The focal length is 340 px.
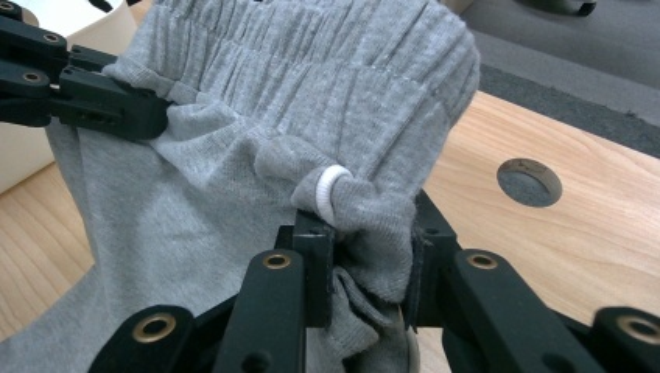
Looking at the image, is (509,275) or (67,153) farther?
(67,153)

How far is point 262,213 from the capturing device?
11.0cm

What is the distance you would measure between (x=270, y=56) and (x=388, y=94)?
1.90 inches

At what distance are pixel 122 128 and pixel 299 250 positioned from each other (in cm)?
10.0

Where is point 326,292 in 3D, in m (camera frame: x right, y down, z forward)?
(-0.001, 0.025, 0.078)

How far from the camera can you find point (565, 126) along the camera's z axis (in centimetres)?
30.8

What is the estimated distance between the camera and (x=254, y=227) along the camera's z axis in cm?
11.5

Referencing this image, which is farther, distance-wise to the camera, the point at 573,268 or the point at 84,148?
the point at 573,268

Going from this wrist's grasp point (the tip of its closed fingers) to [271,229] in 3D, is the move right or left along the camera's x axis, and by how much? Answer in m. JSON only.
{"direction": "left", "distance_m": 0.027}

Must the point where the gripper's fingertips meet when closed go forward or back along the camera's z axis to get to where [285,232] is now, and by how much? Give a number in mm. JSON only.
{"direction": "back", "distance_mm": 24}

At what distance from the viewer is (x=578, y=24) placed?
56.74 inches

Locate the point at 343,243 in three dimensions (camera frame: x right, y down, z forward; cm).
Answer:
(0.4, 1.5, 8.8)

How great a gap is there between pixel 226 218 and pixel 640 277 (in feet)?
0.89

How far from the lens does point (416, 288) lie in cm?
8.1

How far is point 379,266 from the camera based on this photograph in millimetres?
83

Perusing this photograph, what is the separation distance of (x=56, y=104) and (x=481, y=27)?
1.68 m

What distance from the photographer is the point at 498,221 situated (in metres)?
0.26

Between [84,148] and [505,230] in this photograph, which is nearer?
[84,148]

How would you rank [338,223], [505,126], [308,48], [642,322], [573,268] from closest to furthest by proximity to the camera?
[642,322], [338,223], [308,48], [573,268], [505,126]

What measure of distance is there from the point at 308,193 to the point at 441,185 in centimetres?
21.6

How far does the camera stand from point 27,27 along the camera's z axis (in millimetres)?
141

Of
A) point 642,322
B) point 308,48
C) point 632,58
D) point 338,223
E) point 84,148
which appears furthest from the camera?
point 632,58

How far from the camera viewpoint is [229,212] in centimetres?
12.2

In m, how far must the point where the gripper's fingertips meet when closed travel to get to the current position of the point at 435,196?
0.18

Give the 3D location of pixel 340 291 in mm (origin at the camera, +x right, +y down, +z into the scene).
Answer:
(3, 26, 84)

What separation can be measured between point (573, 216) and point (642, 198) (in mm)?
60

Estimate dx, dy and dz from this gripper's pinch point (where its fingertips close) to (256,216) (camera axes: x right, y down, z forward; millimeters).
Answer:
(-33, 4, 0)
